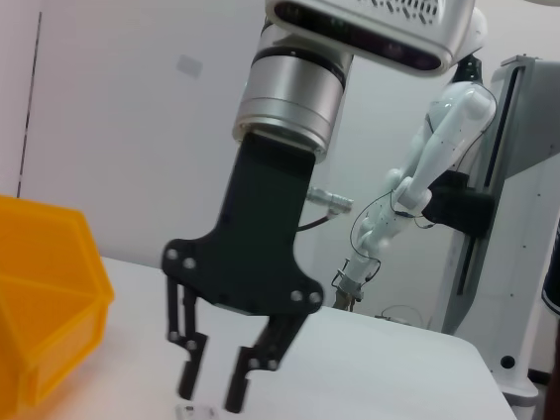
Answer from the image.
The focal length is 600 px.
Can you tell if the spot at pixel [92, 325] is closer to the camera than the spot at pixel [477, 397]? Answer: yes
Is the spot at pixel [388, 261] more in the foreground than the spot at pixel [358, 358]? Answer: no
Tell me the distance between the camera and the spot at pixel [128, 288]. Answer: 66 cm
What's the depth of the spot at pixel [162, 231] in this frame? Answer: 79 cm
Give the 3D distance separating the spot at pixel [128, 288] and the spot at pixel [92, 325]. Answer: 24 cm
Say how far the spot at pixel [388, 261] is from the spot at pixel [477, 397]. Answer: 174 cm
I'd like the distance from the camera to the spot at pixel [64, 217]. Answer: 43 cm
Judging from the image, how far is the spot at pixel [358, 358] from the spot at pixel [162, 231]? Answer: 33 cm
